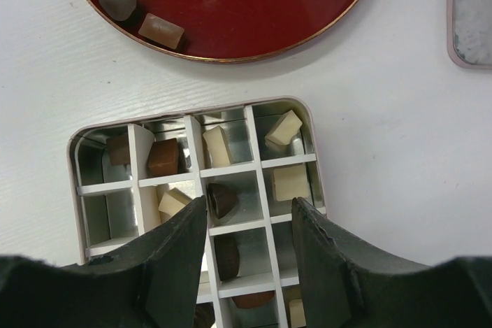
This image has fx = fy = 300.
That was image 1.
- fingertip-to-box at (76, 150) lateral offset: Left by 128mm.
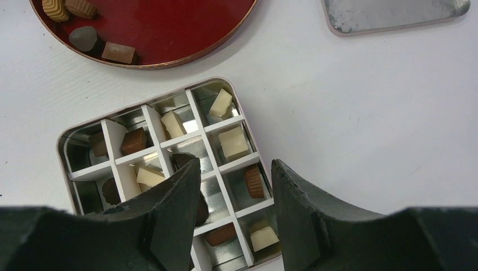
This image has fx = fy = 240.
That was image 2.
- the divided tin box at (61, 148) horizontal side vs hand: Left.
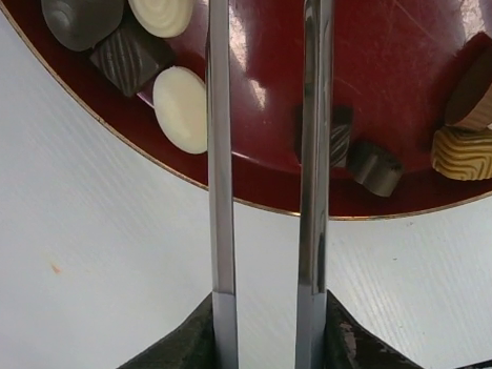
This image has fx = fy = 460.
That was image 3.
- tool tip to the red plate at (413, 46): 130mm.
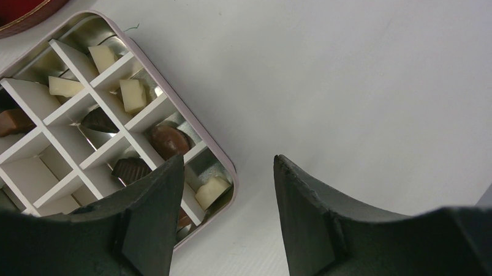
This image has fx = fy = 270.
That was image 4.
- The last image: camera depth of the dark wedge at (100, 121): 221mm.
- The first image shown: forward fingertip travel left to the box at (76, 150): 70mm.
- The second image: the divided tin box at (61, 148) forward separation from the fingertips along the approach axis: 55mm.
